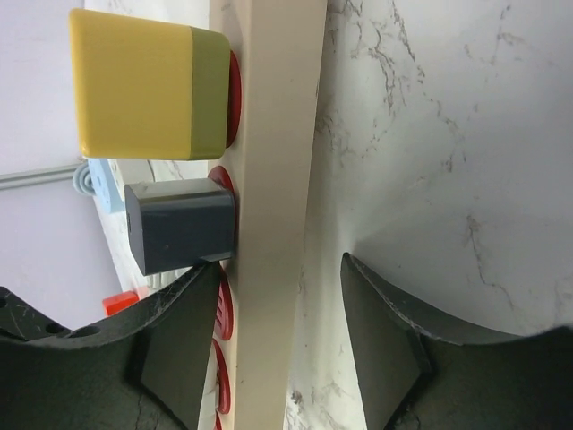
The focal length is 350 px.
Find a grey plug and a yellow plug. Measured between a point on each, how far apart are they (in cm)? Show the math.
Grey plug: pixel (179, 224), depth ~ 11.7 cm
Yellow plug: pixel (149, 85), depth ~ 10.5 cm
Offset across the image ~ 4.2 cm
Depth offset = 11.7 - 10.5 = 1.2 cm
Straight-line distance = sqrt(offset across the image**2 + depth offset**2) = sqrt(4.2**2 + 1.2**2) = 4.4 cm
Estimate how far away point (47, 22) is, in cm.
45.7
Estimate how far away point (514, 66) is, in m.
0.086
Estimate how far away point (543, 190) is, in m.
0.087
